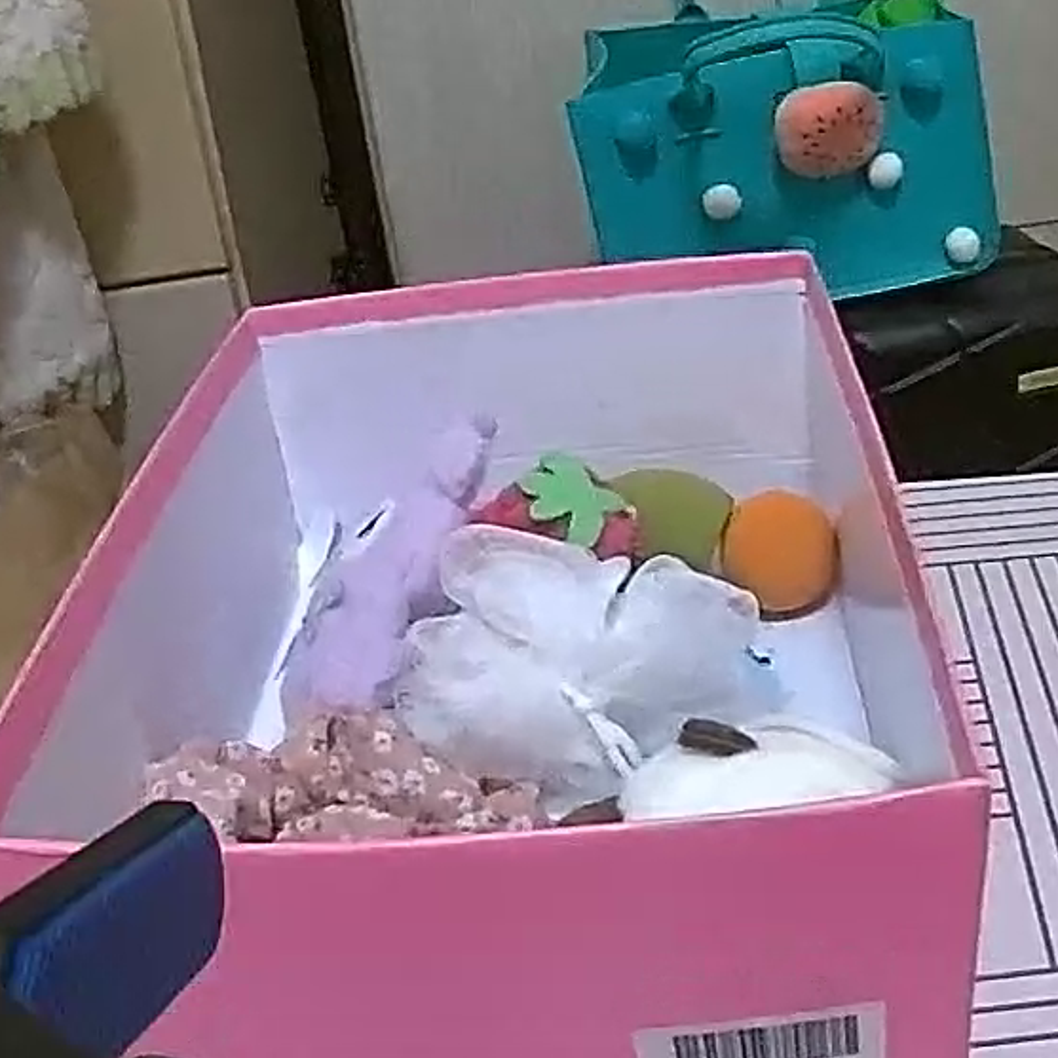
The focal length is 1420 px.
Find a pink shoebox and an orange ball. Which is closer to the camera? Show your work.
Pink shoebox: pixel (587, 965), depth: about 25.2 cm
Orange ball: pixel (783, 549), depth: about 47.0 cm
Compare the depths: 25.2 < 47.0
Answer: pink shoebox
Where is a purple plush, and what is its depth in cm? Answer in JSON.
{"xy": [386, 565], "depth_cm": 43.9}
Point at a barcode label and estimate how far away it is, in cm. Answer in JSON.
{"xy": [766, 1053], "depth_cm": 26.6}
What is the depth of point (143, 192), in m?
1.250
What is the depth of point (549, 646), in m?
0.358
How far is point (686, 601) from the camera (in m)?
0.363
